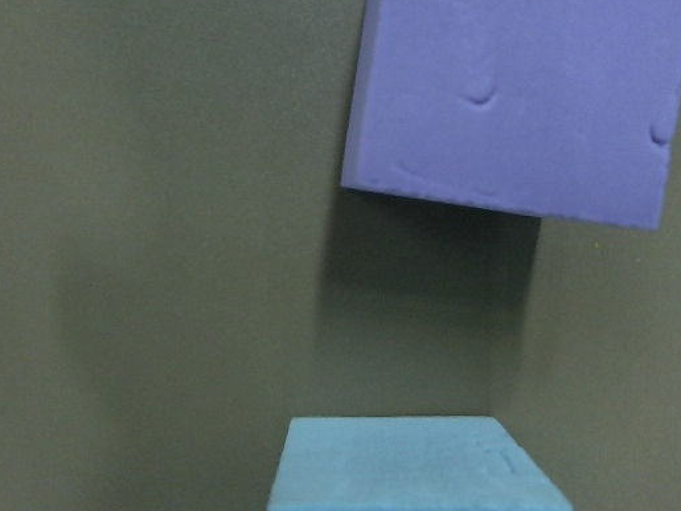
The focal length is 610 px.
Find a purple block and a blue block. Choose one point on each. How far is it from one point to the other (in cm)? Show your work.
Purple block: pixel (522, 62), depth ≈ 11.6 cm
Blue block: pixel (370, 491), depth ≈ 12.8 cm
Offset across the image ≈ 9.1 cm
Depth offset = 12.8 - 11.6 = 1.2 cm
Distance = √(offset across the image² + depth offset²) = √(9.1² + 1.2²) = 9.2 cm
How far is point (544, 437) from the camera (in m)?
0.186
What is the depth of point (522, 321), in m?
0.183
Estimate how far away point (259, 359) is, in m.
0.177
